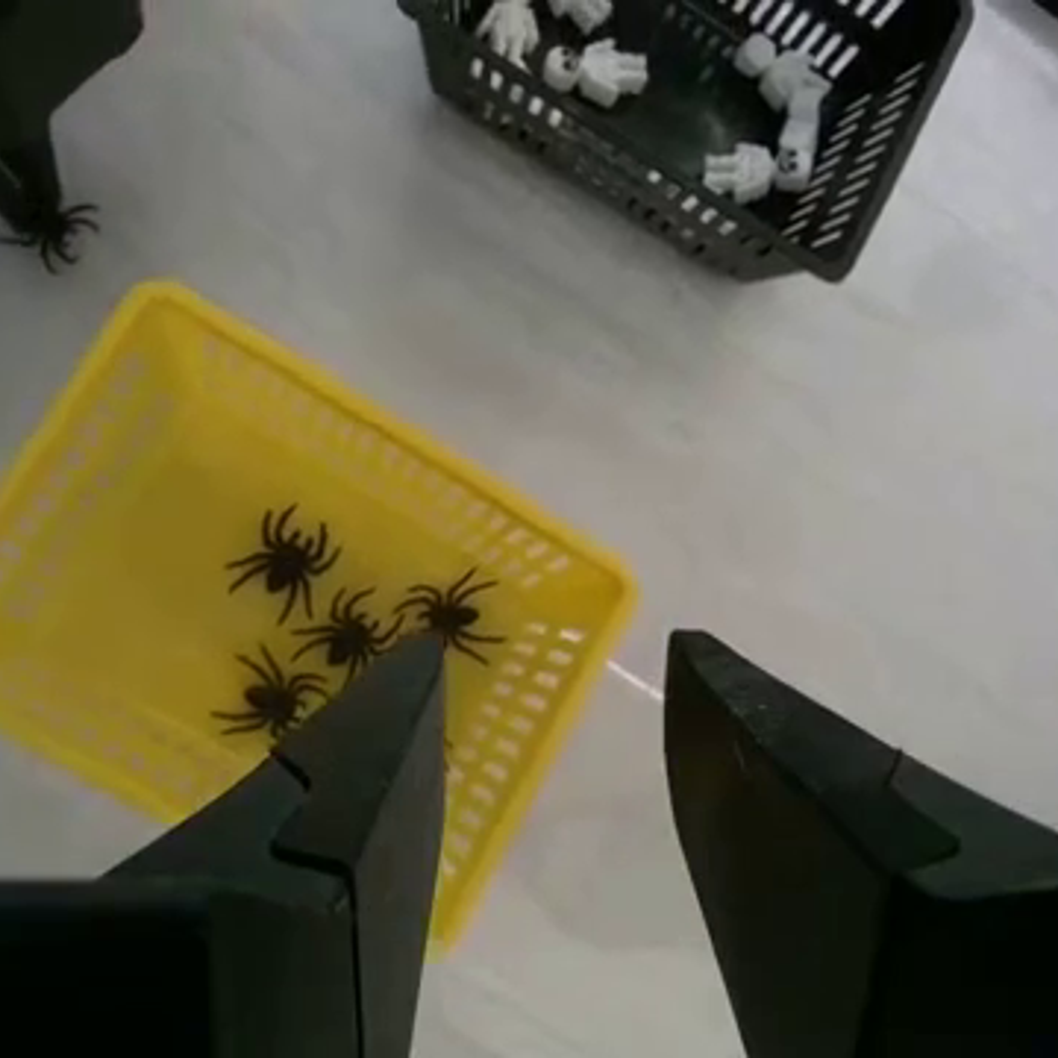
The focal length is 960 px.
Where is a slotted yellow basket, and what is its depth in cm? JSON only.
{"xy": [80, 636], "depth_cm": 27.7}
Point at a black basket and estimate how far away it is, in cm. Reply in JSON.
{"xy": [841, 163], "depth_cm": 32.1}
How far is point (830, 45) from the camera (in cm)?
33.3
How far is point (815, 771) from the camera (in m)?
0.074
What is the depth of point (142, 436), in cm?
28.0
